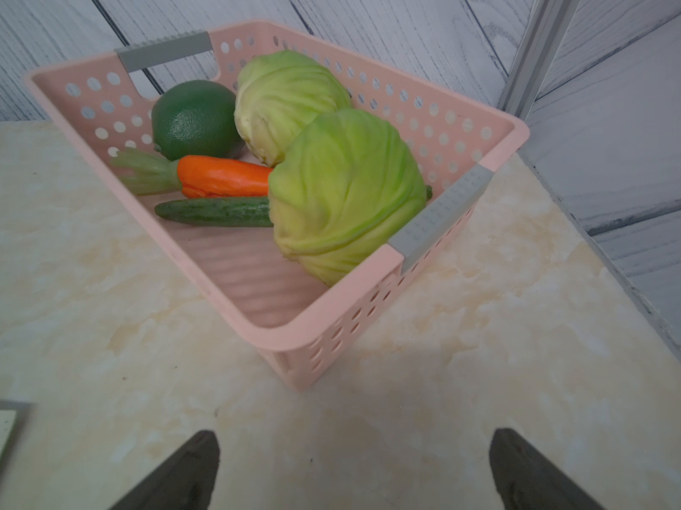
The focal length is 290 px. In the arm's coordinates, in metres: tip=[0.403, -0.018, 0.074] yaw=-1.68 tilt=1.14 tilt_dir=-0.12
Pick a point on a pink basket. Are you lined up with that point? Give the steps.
Pink basket: at (300, 321)
Spot straight below the gripper: (351, 454)
Gap right in the image ≈ -0.020 m
Gap up in the image ≈ 0.025 m
Image right, in the arm's axes = (cos(yaw), sin(yaw)) = (cos(-1.68), sin(-1.68)) = (-0.109, -0.994)
Image up, in the arm's axes = (-sin(yaw), cos(yaw)) = (0.994, -0.109)
Move = gap right × image right + gap up × image up = -0.020 × (-0.109, -0.994) + 0.025 × (0.994, -0.109) = (0.027, 0.017) m
New position = tip + move = (0.403, -0.018) + (0.027, 0.017) = (0.430, -0.001) m
Distance to move = √(0.027² + 0.017²) = 0.032 m
Lined up (within 0.02 m)? 0.032 ≥ 0.02, so no
